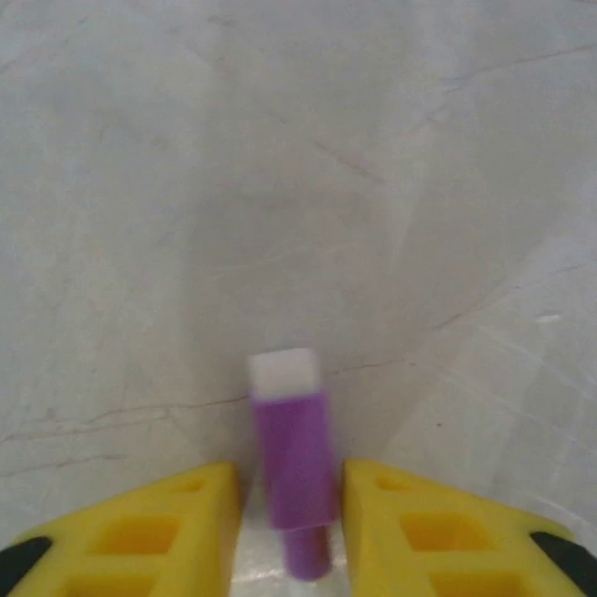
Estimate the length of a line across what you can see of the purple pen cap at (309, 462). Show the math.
Actual size ≈ 1.3 cm
Edge pixels: (264, 470), (335, 459)
Size in pixels = √((335 − 264)² + (470 − 459)²) = 72 px
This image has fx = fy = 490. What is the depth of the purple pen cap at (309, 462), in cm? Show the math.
Distance = focal length × actual size / size in pixels = 490 × 1.3 / 72 = 8.8 cm
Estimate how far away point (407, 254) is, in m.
0.091
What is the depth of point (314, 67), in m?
0.085
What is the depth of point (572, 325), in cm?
9.6
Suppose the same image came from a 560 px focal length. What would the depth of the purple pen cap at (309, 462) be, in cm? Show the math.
Distance = focal length × actual size / size in pixels = 560 × 1.3 / 72 = 10.1 cm
